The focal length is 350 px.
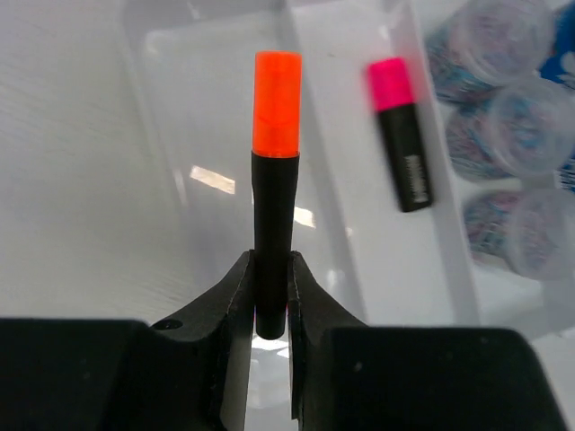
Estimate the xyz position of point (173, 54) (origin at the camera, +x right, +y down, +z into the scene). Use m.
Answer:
(-0.074, -0.108, 0.226)

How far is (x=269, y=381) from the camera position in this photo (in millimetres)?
244

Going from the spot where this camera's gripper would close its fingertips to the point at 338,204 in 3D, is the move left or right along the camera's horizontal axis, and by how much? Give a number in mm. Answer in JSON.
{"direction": "right", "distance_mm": 42}

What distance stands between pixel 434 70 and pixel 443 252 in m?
0.13

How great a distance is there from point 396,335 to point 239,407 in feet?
0.26

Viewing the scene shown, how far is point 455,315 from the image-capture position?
264 millimetres

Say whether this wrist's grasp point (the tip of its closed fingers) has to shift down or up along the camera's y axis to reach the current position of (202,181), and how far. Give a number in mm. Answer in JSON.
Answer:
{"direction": "up", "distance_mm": 42}

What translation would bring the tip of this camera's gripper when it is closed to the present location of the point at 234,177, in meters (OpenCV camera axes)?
(-0.029, -0.046, 0.087)

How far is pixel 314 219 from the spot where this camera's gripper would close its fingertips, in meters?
0.10

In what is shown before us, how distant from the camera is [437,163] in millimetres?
237

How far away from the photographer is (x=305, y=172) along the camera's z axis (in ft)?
0.80

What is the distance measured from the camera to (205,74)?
23.0 centimetres

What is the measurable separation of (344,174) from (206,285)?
12.1cm

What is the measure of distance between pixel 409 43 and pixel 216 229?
179mm

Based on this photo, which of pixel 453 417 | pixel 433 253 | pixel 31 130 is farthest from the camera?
pixel 433 253

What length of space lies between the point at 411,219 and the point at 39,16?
27.6cm

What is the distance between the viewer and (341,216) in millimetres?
248

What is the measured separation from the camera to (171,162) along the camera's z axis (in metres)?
0.23

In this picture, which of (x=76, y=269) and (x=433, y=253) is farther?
(x=433, y=253)

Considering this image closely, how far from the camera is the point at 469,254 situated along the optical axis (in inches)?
9.17

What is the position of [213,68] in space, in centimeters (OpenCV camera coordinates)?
(-4.9, -10.0, 23.1)

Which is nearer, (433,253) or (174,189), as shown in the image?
(174,189)

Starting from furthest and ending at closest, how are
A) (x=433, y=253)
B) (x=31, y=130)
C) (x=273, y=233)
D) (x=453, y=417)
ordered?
(x=433, y=253) → (x=31, y=130) → (x=273, y=233) → (x=453, y=417)

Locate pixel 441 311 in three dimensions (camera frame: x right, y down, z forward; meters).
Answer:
(0.115, 0.068, 0.263)

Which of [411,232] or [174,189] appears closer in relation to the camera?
[174,189]

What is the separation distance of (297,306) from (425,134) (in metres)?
0.19

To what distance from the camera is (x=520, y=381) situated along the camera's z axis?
0.103 feet
